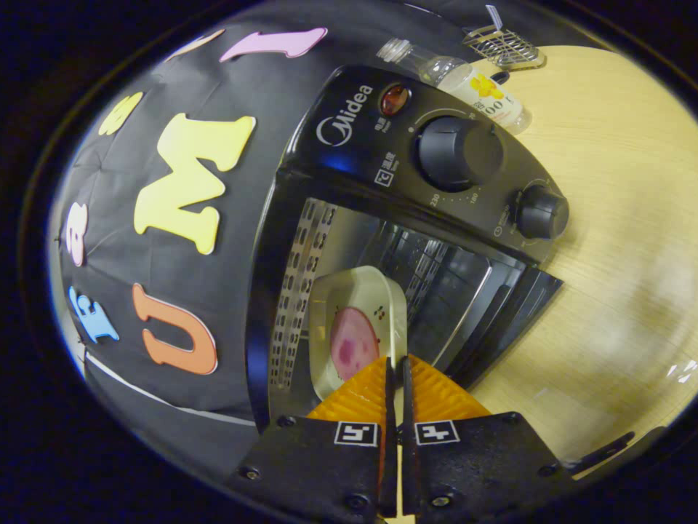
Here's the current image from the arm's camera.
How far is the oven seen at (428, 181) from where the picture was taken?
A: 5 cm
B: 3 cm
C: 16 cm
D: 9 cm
D
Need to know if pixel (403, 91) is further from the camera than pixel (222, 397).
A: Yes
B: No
B
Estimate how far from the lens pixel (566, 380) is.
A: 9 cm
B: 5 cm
A
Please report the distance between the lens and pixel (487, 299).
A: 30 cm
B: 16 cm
B
